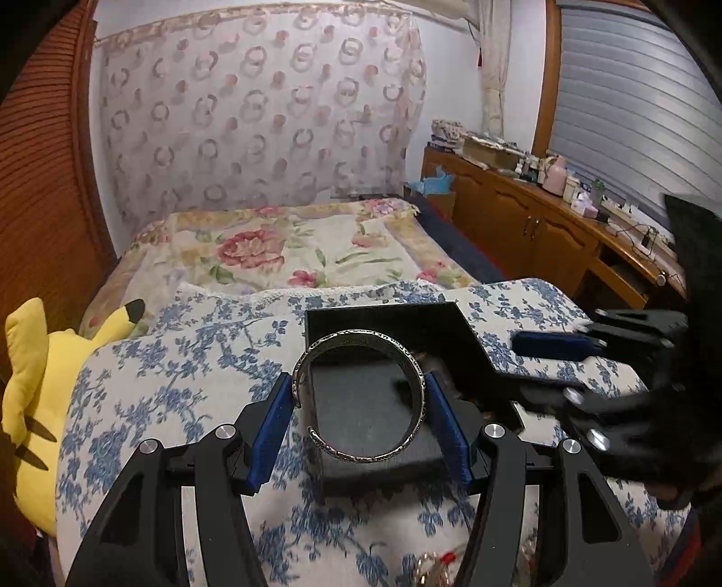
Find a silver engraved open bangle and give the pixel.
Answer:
[409, 434]

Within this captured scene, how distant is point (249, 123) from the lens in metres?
1.403

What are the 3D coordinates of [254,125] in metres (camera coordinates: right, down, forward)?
(-0.690, -1.176, 1.424)

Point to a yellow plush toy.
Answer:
(32, 398)

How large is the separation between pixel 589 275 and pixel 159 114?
261.6 cm

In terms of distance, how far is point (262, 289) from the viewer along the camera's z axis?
0.755 metres

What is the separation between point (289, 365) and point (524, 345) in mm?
189

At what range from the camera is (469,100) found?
1.657m

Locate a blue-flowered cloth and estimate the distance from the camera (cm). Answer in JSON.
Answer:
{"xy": [181, 384], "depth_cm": 20.6}

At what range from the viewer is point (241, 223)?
3.569ft

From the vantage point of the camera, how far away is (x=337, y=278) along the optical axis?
32.85 inches

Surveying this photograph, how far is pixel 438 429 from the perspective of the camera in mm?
94

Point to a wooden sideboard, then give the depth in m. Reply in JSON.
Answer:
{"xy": [519, 212], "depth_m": 1.287}

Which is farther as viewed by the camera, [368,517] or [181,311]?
[181,311]

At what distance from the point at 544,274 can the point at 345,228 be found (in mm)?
1042

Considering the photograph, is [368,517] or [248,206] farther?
[248,206]

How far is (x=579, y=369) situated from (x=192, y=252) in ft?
3.658

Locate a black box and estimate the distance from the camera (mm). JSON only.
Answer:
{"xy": [384, 319], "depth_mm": 226}

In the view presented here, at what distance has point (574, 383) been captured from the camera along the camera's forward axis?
0.100 m

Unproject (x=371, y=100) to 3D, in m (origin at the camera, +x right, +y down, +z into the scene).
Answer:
(0.076, -1.440, 1.539)

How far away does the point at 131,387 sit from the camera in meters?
0.191

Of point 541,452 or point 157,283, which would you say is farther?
point 157,283
